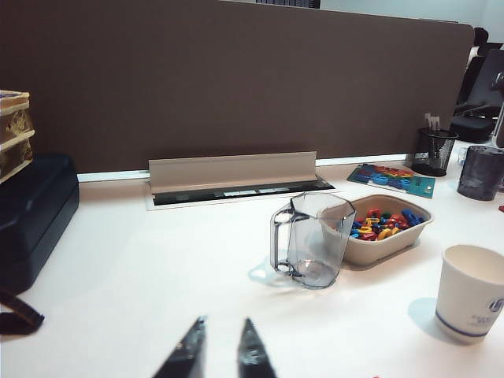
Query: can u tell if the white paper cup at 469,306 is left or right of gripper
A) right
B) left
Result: A
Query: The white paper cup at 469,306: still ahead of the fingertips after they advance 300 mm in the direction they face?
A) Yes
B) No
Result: B
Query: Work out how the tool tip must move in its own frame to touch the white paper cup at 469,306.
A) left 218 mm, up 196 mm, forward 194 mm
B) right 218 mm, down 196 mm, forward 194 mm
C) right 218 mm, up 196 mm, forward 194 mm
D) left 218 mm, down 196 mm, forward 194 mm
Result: B
